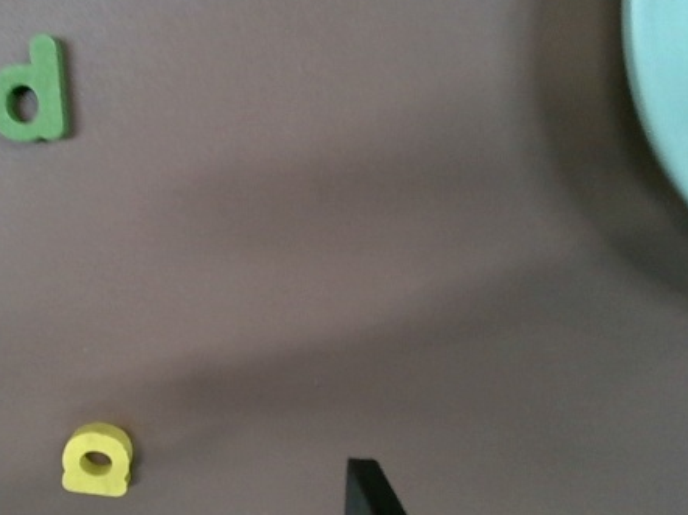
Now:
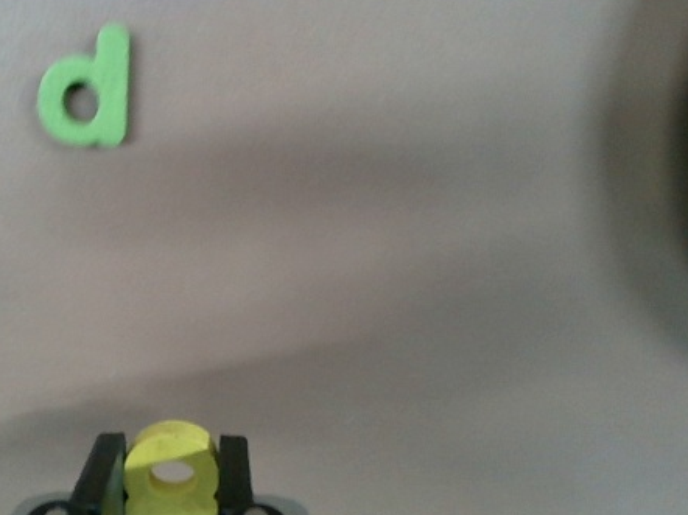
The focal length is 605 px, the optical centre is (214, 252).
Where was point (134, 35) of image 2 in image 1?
[64, 37]
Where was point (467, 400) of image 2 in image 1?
[436, 356]
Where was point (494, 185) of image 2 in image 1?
[427, 137]
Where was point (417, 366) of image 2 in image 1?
[377, 324]
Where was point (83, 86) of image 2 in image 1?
[26, 88]
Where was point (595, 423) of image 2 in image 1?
[580, 373]
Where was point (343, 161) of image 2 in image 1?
[271, 130]
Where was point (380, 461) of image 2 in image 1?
[354, 421]
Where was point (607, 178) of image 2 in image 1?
[548, 117]
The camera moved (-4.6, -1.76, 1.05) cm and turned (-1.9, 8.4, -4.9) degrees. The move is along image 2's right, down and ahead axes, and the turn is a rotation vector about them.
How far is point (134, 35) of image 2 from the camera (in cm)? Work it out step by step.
In image 1: (64, 37)
Lens distortion: small
Without the rotation = (64, 37) rotated by (1.9, -8.4, 4.9) degrees = (-16, -13)
Disparity in x = -16 − 134 = -150 px
Pixels from centre = -16 − 214 = -230 px
Depth = (focal length × move right − pixels from centre × move ahead) / disparity = (605 × (-4.6) − (-230) × 1.05) / (-150) = (-2783 − (-241.5)) / (-150) = -2541.5 / (-150) = 16.9 cm
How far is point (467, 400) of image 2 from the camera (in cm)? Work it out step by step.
In image 1: (436, 356)
Lens distortion: small
Without the rotation = (436, 356) rotated by (1.9, -8.4, 4.9) degrees = (331, 346)
Disparity in x = 331 − 467 = -136 px
Pixels from centre = 331 − 214 = 117 px
Depth = (focal length × move right − pixels from centre × move ahead) / disparity = (605 × (-4.6) − 117 × 1.05) / (-136) = (-2783 − 122.85) / (-136) = -2905.85 / (-136) = 21.4 cm
